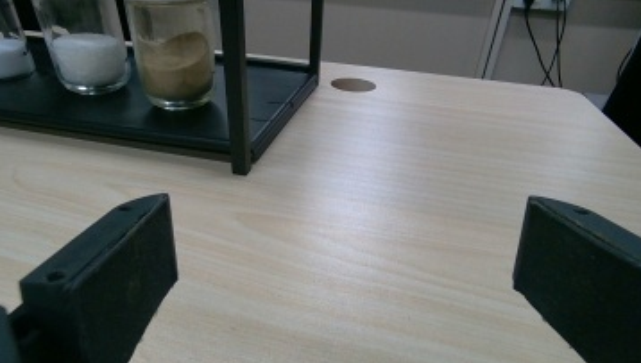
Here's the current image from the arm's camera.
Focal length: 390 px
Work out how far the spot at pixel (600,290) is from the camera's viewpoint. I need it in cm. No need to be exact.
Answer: 7 cm.
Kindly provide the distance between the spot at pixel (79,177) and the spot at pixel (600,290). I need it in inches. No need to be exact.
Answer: 10 in.
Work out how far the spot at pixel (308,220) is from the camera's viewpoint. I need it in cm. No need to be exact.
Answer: 22 cm.
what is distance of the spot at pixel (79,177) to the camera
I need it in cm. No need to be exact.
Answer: 24 cm.
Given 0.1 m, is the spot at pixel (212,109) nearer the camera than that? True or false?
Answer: False.
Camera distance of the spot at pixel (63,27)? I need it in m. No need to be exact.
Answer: 0.30 m.
